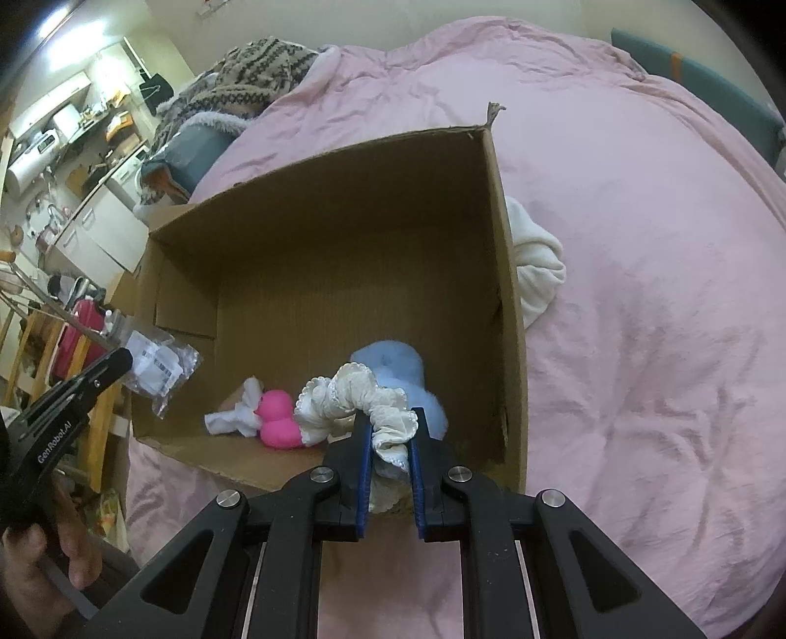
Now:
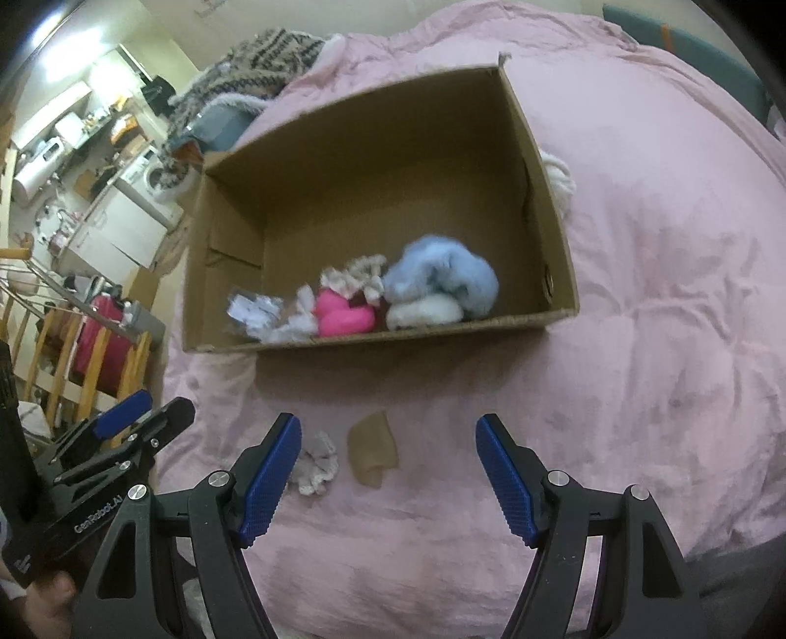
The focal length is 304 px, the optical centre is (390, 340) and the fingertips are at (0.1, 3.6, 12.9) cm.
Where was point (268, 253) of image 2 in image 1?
[222, 322]
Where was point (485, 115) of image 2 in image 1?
[465, 185]
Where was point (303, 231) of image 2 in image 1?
[256, 304]
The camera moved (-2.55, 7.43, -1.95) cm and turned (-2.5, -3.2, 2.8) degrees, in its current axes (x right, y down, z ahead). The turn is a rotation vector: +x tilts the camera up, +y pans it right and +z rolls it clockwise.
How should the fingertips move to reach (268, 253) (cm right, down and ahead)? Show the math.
In image 1: (222, 322)
Lens distortion: too large to triangulate
Estimated depth ≈ 31.2 cm
Right of the camera ≈ -13.7 cm
Down from the camera ≈ -9.8 cm
From the fingertips = (right, down, depth) − fingertips = (-13.7, -9.8, 31.2) − (0.1, 3.6, 12.9) = (-13.8, -13.4, 18.3) cm
If I closed now, would that point be between the fingertips? no
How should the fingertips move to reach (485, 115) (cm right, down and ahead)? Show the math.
In image 1: (465, 185)
Lens distortion: too large to triangulate
Estimated depth ≈ 18.7 cm
Right of the camera ≈ 7.7 cm
Down from the camera ≈ -18.2 cm
From the fingertips = (right, down, depth) − fingertips = (7.7, -18.2, 18.7) − (0.1, 3.6, 12.9) = (7.6, -21.8, 5.8) cm
If I closed now, would that point be between the fingertips? no
